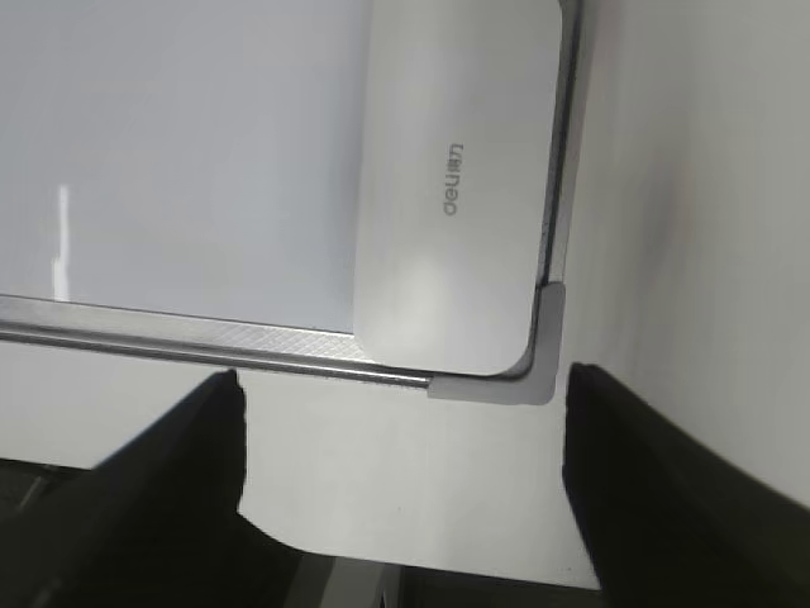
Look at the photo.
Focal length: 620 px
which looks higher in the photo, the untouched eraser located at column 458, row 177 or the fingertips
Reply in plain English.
The untouched eraser located at column 458, row 177 is higher in the photo.
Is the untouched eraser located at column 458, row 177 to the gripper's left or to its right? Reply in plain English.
The answer is right.
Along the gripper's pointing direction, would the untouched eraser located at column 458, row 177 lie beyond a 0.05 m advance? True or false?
true
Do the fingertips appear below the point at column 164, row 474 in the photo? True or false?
False.
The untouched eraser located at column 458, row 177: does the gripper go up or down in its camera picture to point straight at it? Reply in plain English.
Shift up.
